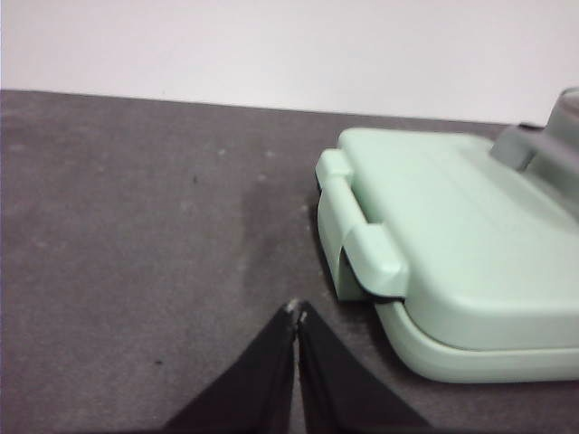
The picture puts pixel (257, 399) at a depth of 7.4 cm.
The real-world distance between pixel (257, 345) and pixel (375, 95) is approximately 69.4 cm.
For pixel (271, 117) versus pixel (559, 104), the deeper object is pixel (271, 117).
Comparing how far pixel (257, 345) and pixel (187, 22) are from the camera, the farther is pixel (187, 22).
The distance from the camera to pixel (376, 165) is 33.5 cm.
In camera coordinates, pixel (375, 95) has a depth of 72.6 cm.
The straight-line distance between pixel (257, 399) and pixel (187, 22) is 65.2 cm.
